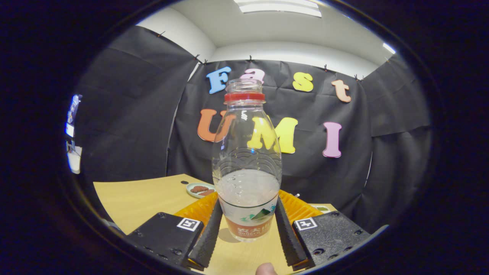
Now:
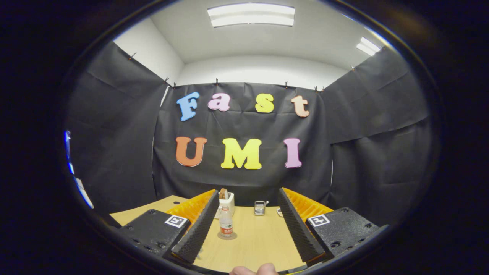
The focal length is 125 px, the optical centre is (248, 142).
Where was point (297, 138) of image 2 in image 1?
[339, 124]
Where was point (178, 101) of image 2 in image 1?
[208, 75]
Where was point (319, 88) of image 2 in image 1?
[359, 77]
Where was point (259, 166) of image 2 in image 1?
[292, 150]
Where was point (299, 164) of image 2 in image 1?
[338, 154]
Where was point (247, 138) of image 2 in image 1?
[281, 116]
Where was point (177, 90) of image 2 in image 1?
[207, 66]
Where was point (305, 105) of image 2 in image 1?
[346, 90]
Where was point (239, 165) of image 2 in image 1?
[268, 146]
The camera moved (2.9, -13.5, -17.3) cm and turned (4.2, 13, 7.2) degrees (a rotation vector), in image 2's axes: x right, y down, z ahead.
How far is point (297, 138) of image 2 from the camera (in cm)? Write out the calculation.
Same point in image 1: (339, 124)
Lens distortion: too large to triangulate
Estimated depth: about 107.8 cm
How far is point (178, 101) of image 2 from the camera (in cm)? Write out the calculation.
Same point in image 1: (208, 75)
Lens distortion: too large to triangulate
Estimated depth: about 127.9 cm
